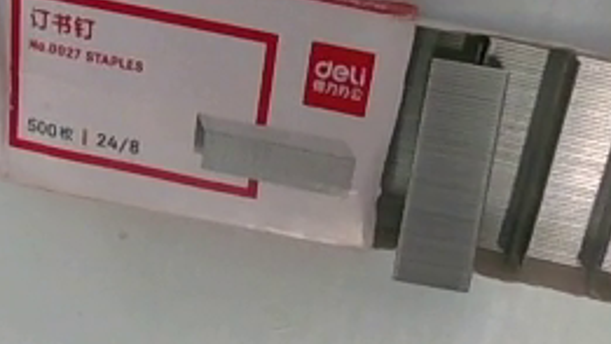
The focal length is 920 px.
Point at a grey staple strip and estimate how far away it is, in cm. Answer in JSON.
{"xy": [464, 94], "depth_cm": 13.6}
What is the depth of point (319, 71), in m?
0.134
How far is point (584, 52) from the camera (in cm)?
14.1
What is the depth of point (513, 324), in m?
0.162
